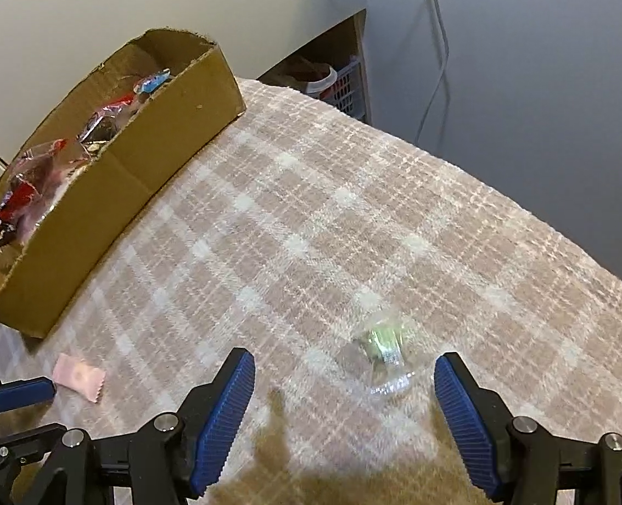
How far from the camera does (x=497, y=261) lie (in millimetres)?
154

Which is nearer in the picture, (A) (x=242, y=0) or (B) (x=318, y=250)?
(B) (x=318, y=250)

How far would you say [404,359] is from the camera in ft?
0.48

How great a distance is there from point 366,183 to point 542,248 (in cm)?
10.5

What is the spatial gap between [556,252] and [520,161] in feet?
1.80

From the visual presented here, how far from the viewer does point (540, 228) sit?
0.511 ft

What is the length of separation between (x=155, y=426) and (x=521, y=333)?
0.15 m

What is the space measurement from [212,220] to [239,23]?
0.36 m

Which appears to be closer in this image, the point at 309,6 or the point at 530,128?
the point at 309,6

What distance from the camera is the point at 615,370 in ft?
0.37

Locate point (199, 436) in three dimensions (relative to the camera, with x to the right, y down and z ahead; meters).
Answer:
(-0.028, 0.044, 0.070)

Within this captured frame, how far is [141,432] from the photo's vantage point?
6.8 centimetres

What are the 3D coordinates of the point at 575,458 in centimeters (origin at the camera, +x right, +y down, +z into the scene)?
(6.6, 5.1, 5.4)

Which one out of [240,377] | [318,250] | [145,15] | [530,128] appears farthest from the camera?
[530,128]

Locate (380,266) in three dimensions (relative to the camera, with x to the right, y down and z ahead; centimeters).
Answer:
(3.5, 0.7, 16.7)

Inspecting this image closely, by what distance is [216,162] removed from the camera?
0.23 metres

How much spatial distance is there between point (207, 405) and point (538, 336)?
5.79 inches

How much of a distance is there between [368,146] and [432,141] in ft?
2.02

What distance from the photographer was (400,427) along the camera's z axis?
13.3 cm

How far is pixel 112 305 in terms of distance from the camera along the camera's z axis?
19.5 cm

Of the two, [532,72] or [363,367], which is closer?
[363,367]

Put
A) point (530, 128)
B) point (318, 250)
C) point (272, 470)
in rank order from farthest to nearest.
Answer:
point (530, 128) → point (318, 250) → point (272, 470)

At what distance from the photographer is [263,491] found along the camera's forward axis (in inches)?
5.19
